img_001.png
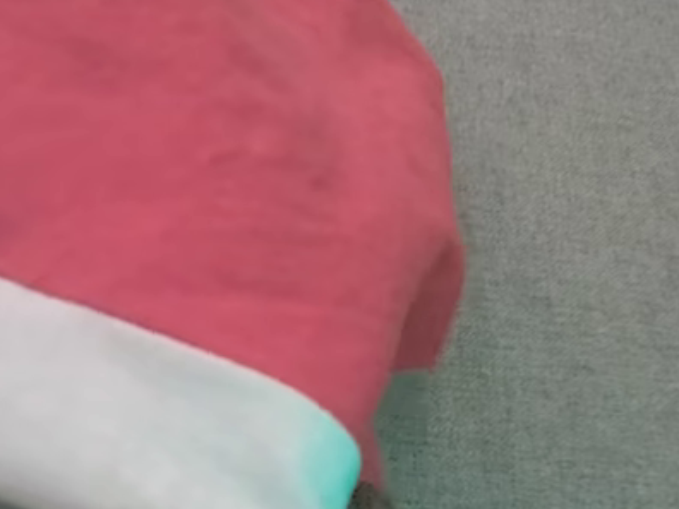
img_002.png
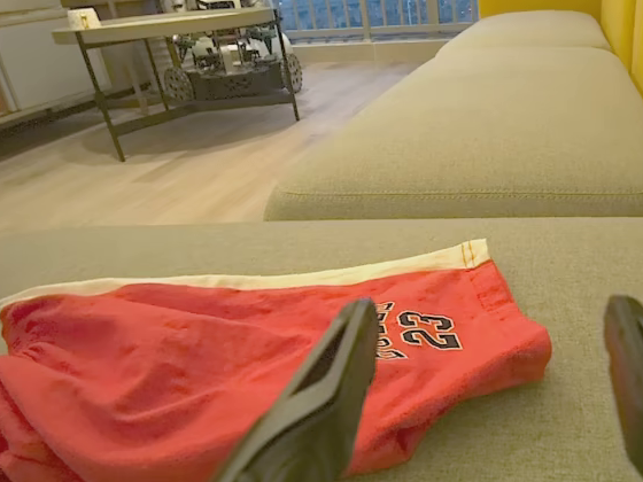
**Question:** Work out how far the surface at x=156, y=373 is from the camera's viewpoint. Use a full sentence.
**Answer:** The photo places the surface at x=156, y=373 at a depth of 29.4 centimetres.

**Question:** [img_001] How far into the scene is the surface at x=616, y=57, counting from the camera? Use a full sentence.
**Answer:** Seen from the camera, the surface at x=616, y=57 lies at a depth of 26.4 centimetres.

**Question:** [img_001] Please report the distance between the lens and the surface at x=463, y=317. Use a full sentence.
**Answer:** From where the picture was taken, the surface at x=463, y=317 is about 19.1 centimetres away.

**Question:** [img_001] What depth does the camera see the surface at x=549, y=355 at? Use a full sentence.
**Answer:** Looking through the camera, the surface at x=549, y=355 is about 18.9 centimetres away.

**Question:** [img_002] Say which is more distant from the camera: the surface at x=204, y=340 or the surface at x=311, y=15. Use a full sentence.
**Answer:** When the surface at x=204, y=340 and the surface at x=311, y=15 are compared by camera distance, the farther is the surface at x=311, y=15.

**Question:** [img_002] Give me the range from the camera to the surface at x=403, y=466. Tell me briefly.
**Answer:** The depth at the surface at x=403, y=466 is 25.0 centimetres.

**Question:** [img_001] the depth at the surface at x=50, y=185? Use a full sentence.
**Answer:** The photo places the surface at x=50, y=185 at a depth of 15.9 centimetres.

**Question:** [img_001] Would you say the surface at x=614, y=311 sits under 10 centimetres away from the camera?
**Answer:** no

